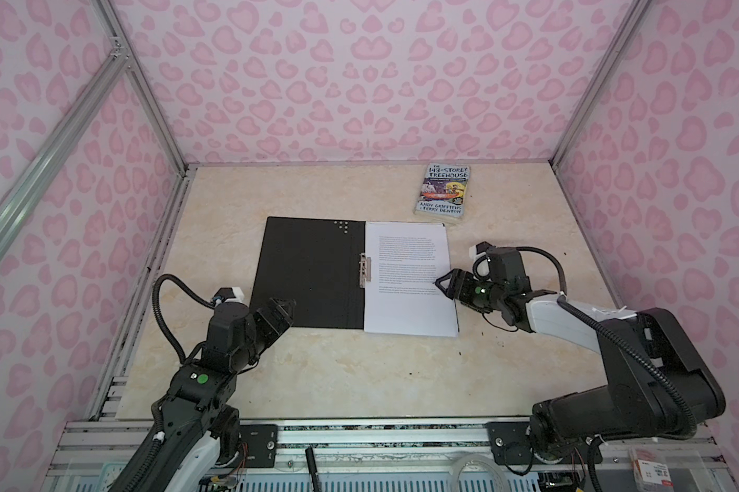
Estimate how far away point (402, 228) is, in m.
1.078
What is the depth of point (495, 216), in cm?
111.3
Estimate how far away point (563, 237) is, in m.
1.064
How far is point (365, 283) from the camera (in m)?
0.966
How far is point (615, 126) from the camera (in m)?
1.008
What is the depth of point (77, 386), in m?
0.811
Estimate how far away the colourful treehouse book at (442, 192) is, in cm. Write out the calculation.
Edges: (418, 186), (467, 197)
Actual size ≈ 13.9 cm
Size in the image = √((467 - 418)² + (197 - 186)²) = 50 px
Focal length ≈ 390 px
Distance = focal length · actual size / size in the image = 390 · 13.9 / 50 = 108.4 cm
